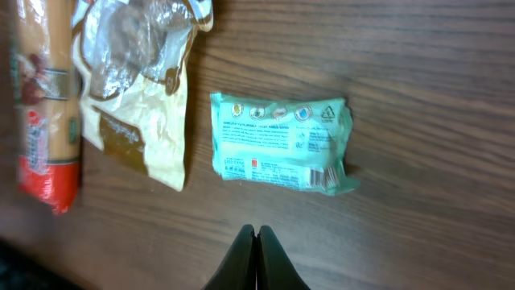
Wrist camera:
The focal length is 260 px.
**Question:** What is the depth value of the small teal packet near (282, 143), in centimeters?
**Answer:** Approximately 20.0 cm.

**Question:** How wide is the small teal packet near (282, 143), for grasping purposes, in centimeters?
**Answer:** Something like 6.7 cm.

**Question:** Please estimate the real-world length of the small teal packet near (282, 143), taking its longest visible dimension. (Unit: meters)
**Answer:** Roughly 0.109 m.

